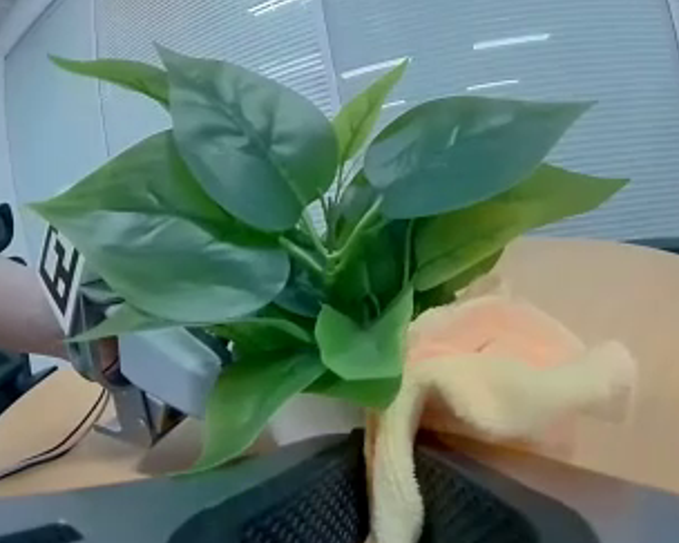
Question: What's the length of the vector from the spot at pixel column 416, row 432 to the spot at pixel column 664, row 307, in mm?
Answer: I'd say 356 mm.

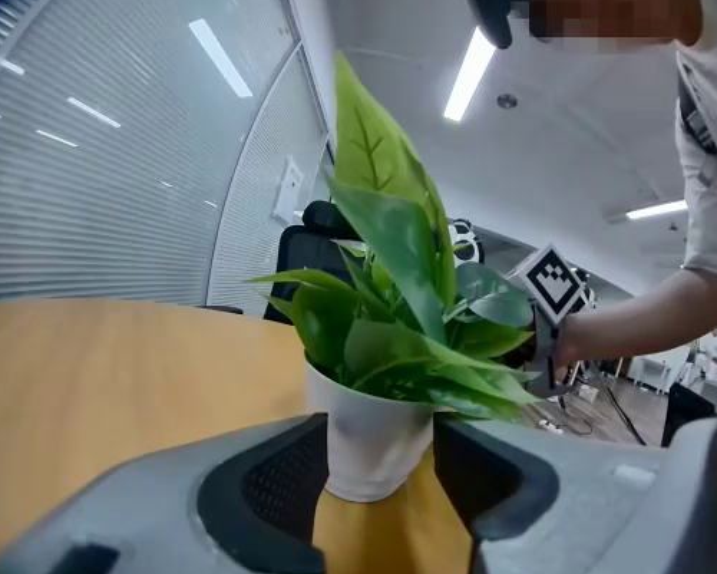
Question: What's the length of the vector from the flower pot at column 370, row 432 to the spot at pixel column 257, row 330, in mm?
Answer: I'd say 447 mm.

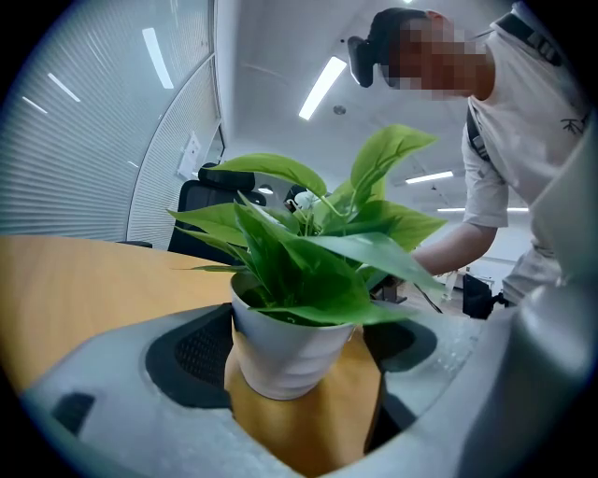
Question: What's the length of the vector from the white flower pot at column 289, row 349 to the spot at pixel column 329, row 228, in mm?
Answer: I'd say 92 mm.

